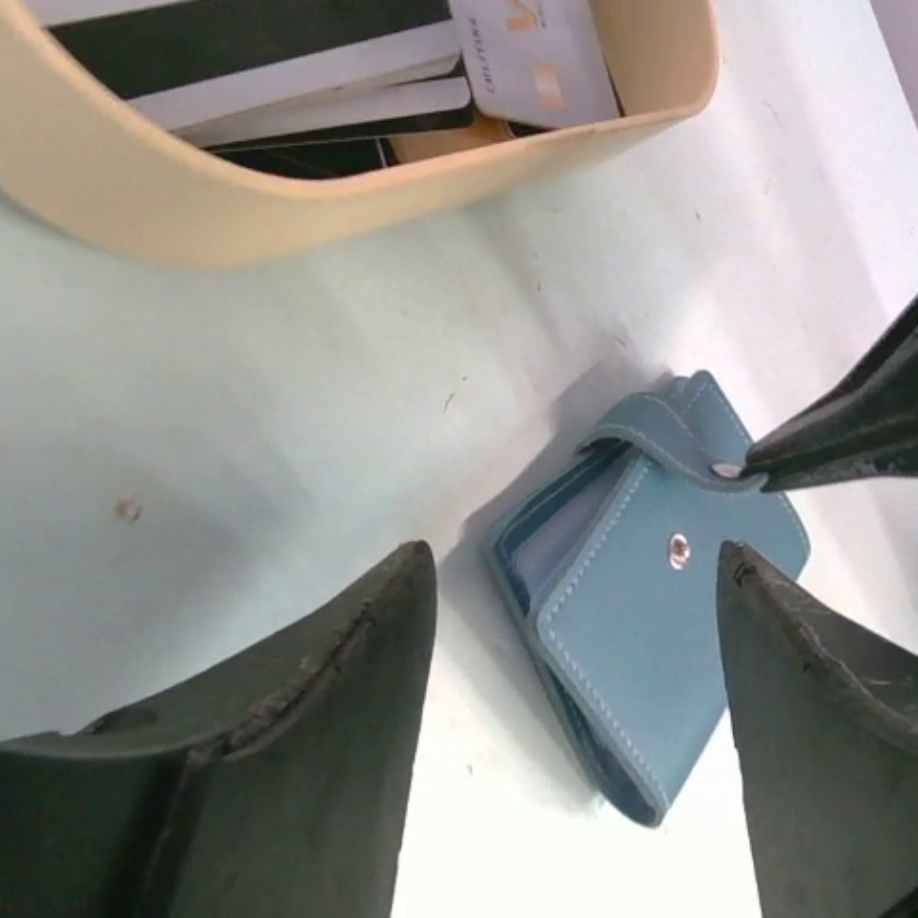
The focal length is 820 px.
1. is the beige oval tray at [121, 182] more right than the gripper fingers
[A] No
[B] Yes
A
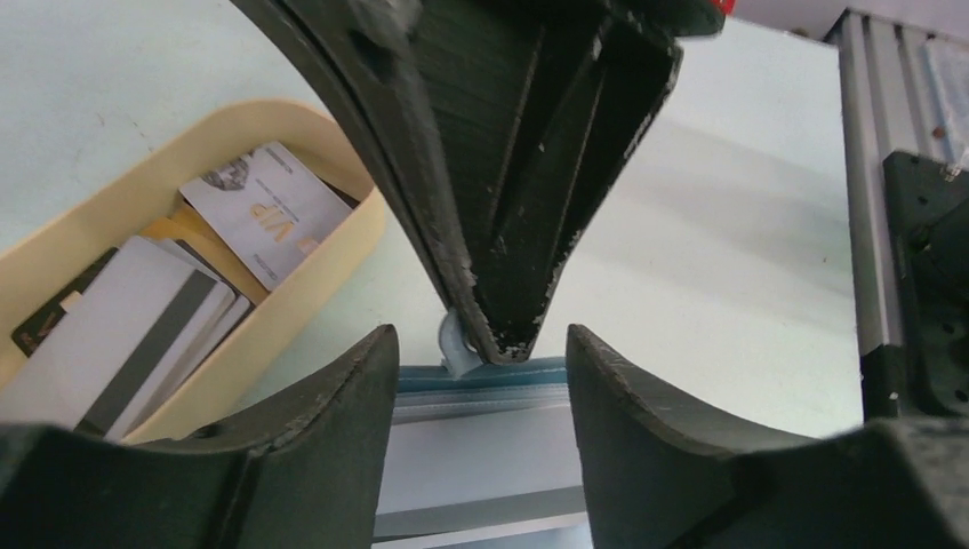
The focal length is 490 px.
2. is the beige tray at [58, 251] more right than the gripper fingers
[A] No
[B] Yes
A
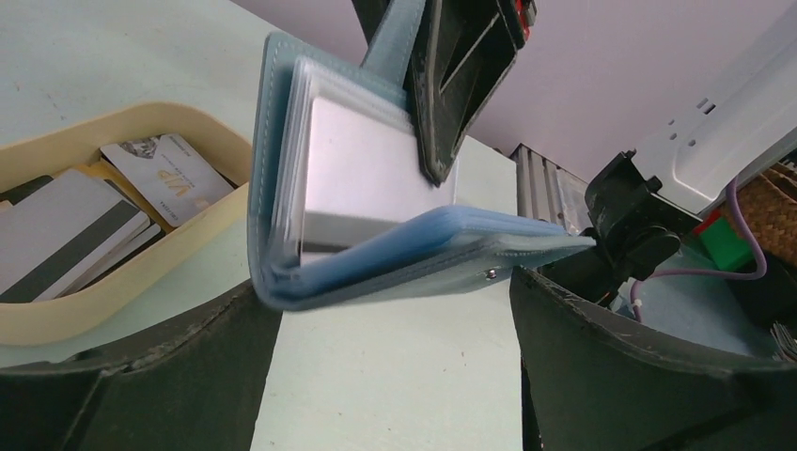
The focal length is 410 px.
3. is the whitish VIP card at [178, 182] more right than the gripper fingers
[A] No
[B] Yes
A
